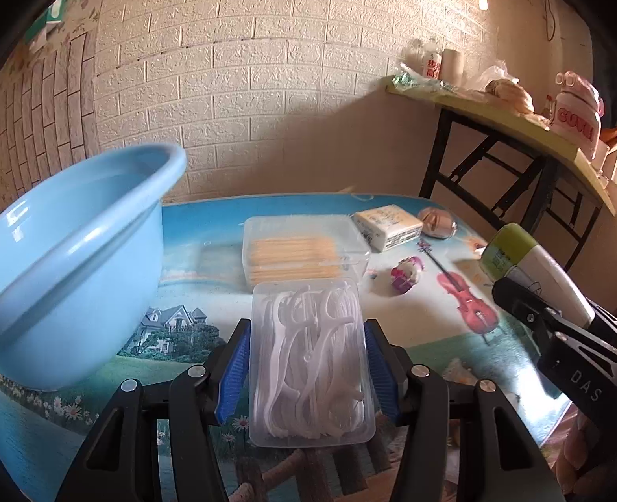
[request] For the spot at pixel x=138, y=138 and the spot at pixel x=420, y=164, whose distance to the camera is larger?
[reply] the spot at pixel x=420, y=164
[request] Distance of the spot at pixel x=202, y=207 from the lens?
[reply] around 27.3 centimeters
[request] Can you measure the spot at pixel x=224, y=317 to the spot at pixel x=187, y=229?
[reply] around 13.0 centimeters
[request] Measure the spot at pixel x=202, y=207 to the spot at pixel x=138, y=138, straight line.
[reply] around 53.0 centimeters
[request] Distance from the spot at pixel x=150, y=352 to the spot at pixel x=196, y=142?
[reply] around 64.3 centimeters
